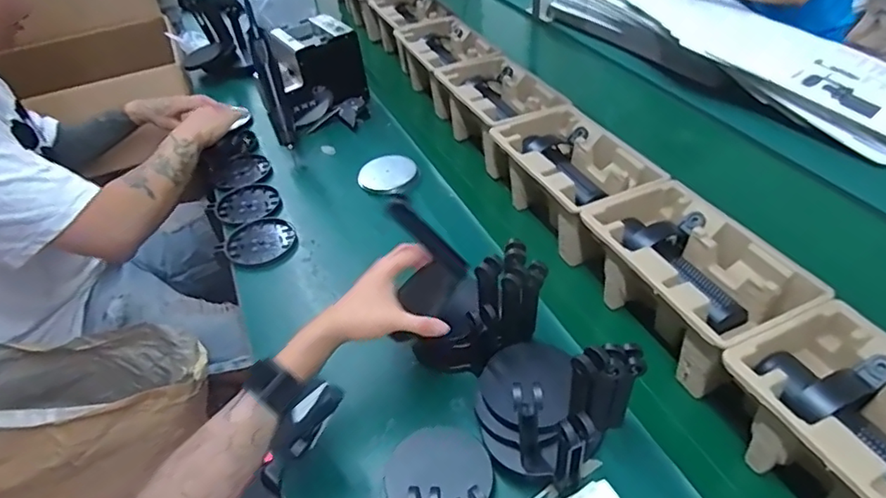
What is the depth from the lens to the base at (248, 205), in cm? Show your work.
Edges: (215, 212), (279, 194)
Actual size across the line of sight ≈ 10.6 cm
Size in pixels = sqrt((279 - 215)^2 + (212 - 194)^2) = 66 px
Focal length ≈ 540 px
Depth = focal length * actual size / size in pixels = 540 * 10.6 / 66 = 86.7 cm
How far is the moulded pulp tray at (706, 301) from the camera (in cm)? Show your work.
Edges: (581, 216), (726, 370)
Actual size across the line of sight ≈ 23.9 cm
Size in pixels = sqrt((726 - 581)^2 + (370 - 216)^2) = 212 px
Depth = focal length * actual size / size in pixels = 540 * 23.9 / 212 = 60.9 cm
